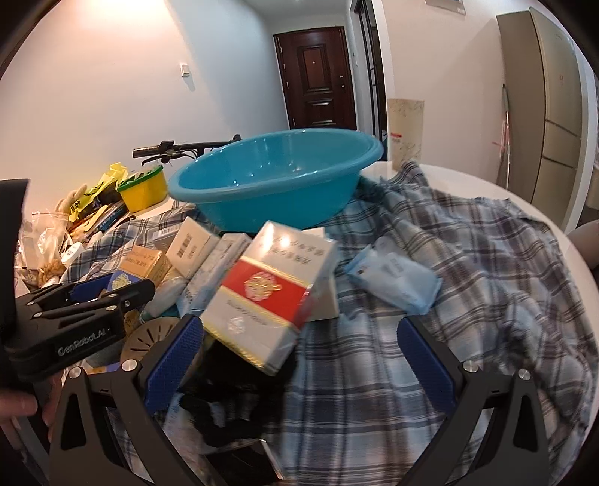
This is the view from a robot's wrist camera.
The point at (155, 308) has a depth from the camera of 192 millimeters.
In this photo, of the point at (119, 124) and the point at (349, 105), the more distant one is the point at (349, 105).
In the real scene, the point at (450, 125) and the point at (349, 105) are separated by 2667 millimeters, point to point.
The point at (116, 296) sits 116 millimeters from the camera.
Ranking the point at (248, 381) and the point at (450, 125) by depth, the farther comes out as the point at (450, 125).
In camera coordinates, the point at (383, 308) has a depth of 194 millimeters.
